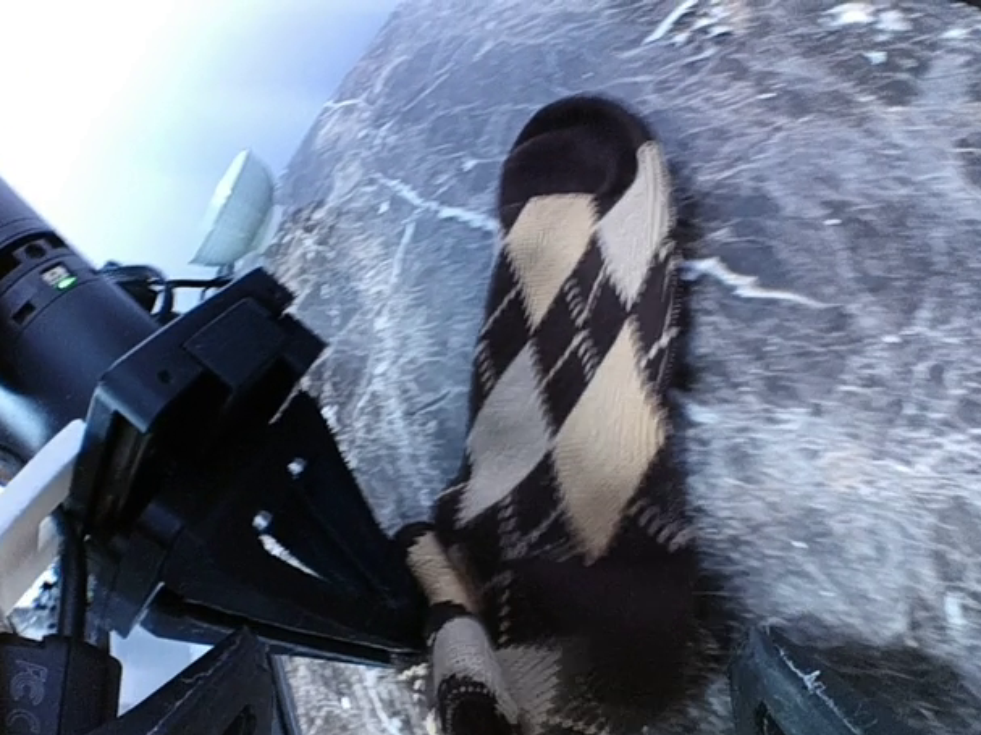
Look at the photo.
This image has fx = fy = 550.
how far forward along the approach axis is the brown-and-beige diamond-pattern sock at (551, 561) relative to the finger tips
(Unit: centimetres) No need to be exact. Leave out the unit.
4
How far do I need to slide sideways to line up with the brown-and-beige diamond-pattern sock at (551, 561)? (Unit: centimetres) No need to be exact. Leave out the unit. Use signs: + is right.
1
